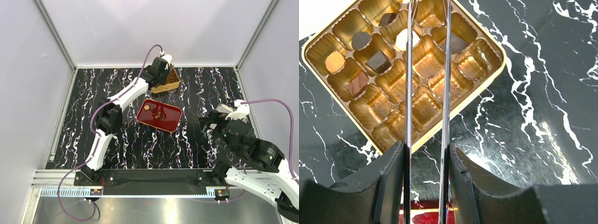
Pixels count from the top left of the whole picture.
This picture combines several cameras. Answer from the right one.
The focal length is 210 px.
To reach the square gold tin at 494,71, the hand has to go right.
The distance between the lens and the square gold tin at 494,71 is 25.3 cm.
